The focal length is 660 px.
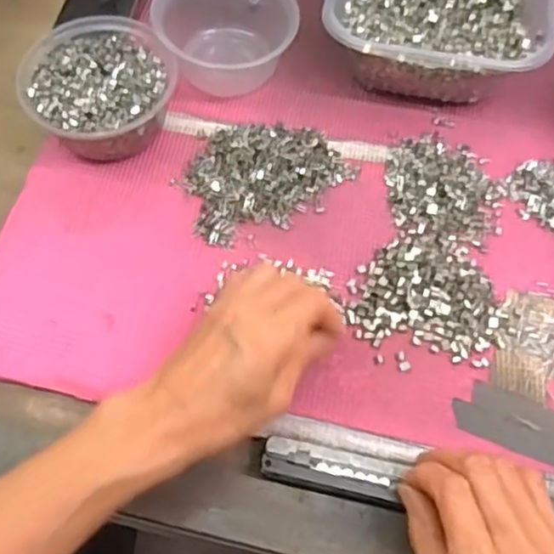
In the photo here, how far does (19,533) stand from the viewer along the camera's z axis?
31.8 centimetres

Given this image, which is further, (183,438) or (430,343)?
(430,343)

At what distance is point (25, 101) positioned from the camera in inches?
18.26

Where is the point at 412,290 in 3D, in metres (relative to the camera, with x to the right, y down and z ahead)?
(0.094, 0.008, 0.458)

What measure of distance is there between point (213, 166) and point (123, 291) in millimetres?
118

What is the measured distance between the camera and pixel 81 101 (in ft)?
1.531

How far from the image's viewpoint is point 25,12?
590 mm

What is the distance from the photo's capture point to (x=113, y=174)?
1.664 ft

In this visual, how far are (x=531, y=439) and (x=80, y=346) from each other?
0.981 ft

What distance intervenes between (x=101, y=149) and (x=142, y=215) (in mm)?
58

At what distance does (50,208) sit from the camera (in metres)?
0.492

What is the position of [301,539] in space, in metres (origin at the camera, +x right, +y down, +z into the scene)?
(0.014, 0.156, 0.409)

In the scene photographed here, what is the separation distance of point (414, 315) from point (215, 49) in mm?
283

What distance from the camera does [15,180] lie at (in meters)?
0.506

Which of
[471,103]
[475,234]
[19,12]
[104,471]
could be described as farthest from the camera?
[19,12]

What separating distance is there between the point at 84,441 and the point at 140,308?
0.452 feet

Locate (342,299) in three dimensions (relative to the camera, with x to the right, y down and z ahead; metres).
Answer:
(0.046, 0.015, 0.460)

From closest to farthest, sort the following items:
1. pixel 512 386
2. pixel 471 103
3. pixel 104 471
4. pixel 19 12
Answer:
pixel 104 471
pixel 512 386
pixel 471 103
pixel 19 12

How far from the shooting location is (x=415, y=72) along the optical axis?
0.495 meters

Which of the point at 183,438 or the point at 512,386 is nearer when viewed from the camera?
the point at 183,438

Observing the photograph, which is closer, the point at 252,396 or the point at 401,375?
the point at 252,396

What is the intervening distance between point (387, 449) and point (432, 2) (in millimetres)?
370

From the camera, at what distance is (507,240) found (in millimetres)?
484
